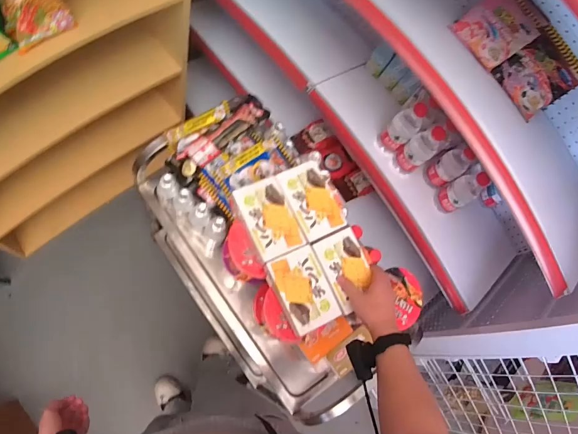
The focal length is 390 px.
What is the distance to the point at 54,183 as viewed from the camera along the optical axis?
44.14 inches

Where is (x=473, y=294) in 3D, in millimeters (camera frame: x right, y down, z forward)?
(491, 188, 916)

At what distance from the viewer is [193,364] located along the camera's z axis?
55.56 inches

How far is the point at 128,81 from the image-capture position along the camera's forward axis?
1015 mm

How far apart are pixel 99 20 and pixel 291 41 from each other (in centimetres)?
50.7

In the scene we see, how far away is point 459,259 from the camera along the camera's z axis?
920 mm

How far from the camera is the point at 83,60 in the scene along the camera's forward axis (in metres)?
0.902

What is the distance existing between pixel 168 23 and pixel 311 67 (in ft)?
1.331

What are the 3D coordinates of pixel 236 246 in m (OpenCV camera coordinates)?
(-0.104, 0.058, 0.769)

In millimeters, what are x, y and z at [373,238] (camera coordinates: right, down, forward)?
(258, 63, 1165)

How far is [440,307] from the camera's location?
1.198 metres

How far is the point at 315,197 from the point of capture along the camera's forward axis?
2.461ft

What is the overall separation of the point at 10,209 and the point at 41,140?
31.6cm

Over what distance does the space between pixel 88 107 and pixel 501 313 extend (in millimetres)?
1299

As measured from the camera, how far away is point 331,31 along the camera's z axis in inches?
40.73

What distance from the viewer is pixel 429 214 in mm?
924
